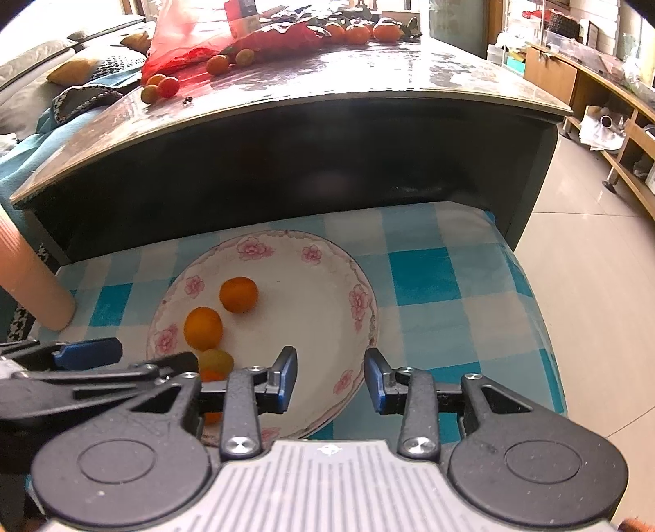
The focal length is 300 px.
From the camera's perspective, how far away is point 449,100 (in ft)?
0.631

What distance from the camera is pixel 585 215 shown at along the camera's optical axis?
69.1 centimetres

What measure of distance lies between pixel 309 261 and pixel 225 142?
0.418 ft

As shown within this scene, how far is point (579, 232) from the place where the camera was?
2.139 feet

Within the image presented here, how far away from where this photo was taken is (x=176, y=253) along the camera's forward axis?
311mm

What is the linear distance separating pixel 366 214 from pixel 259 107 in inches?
5.84

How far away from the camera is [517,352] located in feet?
0.670

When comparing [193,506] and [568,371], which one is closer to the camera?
[193,506]

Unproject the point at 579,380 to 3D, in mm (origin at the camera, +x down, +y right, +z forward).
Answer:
(188, 493, 424)

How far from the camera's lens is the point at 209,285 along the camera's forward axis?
0.863ft

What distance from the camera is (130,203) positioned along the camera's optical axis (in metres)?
0.269

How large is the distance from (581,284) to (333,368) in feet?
2.317

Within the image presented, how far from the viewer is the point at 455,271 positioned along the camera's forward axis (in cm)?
25.6

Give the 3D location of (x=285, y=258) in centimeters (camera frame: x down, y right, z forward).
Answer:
(-2.4, -3.9, 26.7)

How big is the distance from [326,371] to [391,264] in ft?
0.377

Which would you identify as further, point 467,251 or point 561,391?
point 467,251

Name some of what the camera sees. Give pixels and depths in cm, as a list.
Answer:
- red bag (184,45): 44.7 cm
- dark table (328,82): 21.0 cm

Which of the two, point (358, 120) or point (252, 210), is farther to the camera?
point (252, 210)
